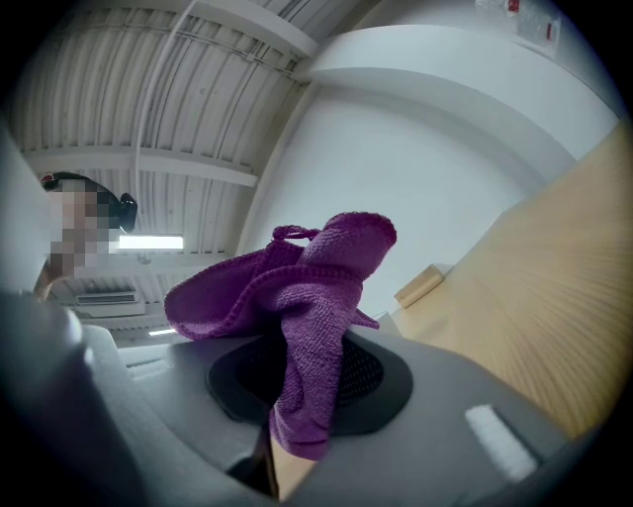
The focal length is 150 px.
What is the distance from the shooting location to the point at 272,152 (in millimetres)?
1366

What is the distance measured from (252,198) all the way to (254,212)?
7.45 inches

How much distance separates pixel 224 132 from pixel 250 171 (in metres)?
0.58

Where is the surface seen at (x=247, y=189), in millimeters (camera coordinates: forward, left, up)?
(1766, 883, 771)

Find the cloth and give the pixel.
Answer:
(316,297)

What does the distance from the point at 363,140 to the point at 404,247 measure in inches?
28.40

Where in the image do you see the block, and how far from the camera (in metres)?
(421, 287), 0.537 metres

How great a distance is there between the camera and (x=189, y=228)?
69.63 inches

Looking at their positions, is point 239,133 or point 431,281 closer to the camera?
point 431,281

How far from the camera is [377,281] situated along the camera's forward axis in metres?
0.82

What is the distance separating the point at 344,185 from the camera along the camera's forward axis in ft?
3.11

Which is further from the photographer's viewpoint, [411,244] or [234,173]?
[234,173]

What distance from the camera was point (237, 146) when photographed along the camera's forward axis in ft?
4.61

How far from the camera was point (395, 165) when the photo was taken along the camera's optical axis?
27.91 inches

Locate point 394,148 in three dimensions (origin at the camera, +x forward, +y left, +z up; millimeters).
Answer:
(698, -442, 573)

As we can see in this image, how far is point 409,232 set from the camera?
68.5 cm

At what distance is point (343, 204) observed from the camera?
964 millimetres

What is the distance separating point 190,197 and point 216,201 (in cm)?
34.1

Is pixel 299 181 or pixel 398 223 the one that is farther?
pixel 299 181
